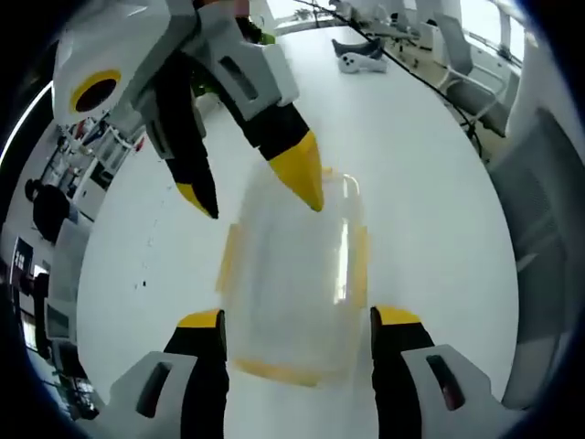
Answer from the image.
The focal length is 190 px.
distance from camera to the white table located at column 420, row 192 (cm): 21.3
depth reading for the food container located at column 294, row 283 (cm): 20.2
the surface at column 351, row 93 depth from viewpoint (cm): 34.8
